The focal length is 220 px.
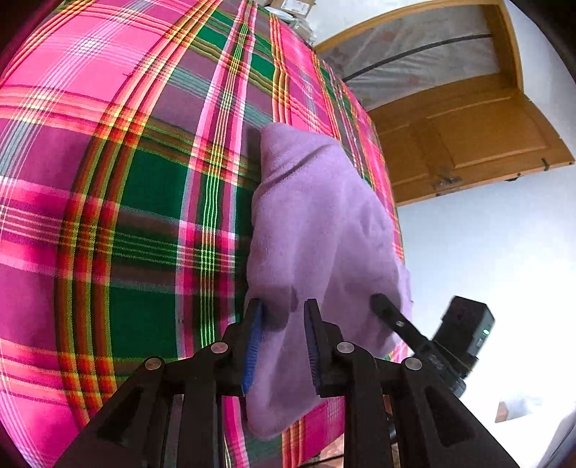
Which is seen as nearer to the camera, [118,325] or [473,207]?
[118,325]

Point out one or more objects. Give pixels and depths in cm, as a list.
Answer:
- pink-and-green plaid bedspread (108, 144): 9.3 cm

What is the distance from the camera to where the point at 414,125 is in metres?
1.25

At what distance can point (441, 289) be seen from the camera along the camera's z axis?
3.552ft

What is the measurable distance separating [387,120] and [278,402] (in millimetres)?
1923

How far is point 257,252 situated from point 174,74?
0.17 m

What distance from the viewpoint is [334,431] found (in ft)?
0.66

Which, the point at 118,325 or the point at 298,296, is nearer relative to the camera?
the point at 118,325

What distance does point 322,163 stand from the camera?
0.594ft

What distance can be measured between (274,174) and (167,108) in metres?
0.10

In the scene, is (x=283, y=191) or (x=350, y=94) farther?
(x=350, y=94)

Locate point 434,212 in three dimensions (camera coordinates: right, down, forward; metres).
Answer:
(0.971, -0.224, 1.213)

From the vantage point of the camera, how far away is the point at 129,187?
0.10 m

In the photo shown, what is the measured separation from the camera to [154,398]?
4.7cm

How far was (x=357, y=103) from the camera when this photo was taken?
556mm

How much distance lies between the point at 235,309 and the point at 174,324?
0.150 feet

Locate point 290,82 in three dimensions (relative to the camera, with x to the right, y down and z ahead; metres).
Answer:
(0.006, -0.248, 0.269)

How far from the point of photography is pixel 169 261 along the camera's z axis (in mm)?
119
